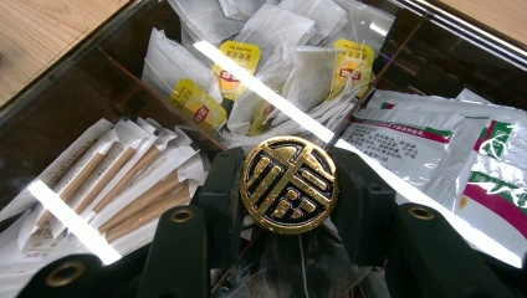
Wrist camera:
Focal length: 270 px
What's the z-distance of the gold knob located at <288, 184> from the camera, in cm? Approximately 8.5 centimeters.
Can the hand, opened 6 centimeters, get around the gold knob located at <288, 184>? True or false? True
